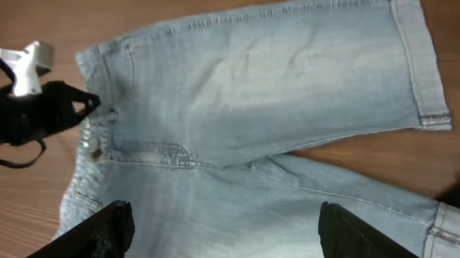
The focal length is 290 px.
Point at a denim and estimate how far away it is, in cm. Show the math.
Position in the image: (233, 87)
Opposite edges: (81, 129), (450, 128)
Span in the image = sqrt((450 - 81)^2 + (129 - 128)^2) = 369 px
Actual span: about 53.9 cm
Depth = focal length * actual span / span in the image = 290 * 53.9 / 369 = 42.4 cm
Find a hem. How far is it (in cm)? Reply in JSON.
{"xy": [405, 7], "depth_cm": 40.0}
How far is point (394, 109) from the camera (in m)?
0.376
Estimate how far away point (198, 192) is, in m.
0.416
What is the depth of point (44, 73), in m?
0.405
